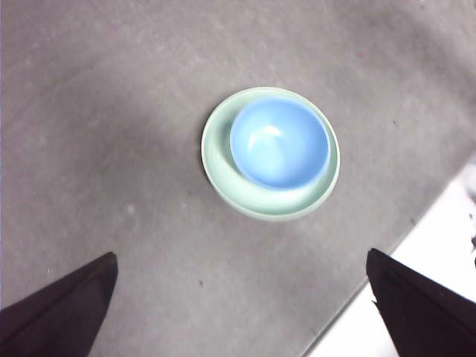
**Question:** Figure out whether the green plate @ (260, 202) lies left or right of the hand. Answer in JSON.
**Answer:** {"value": "right"}

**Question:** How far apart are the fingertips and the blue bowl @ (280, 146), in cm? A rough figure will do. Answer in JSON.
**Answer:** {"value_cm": 39}

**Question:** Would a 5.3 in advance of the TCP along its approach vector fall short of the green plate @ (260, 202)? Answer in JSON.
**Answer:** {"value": true}

